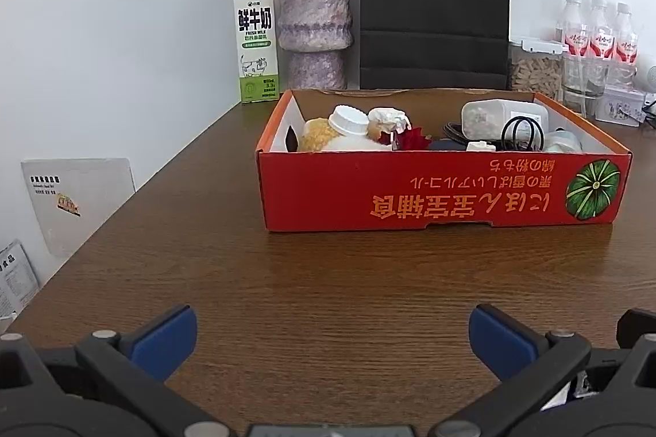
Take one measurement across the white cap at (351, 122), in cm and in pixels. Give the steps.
True size ≈ 3.8 cm
Endpoints: (332, 113), (367, 130)
Apparent size = √((367 − 332)² + (130 − 113)²) = 39 px
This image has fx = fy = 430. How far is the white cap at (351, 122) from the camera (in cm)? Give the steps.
Distance from the camera = focal length × true size / apparent size = 430 × 3.8 / 39 = 41.9 cm
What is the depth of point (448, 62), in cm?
68.1
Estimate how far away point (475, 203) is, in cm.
33.7
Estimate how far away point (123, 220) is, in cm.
38.4
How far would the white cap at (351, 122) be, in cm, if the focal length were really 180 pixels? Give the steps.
Distance from the camera = focal length × true size / apparent size = 180 × 3.8 / 39 = 17.5 cm
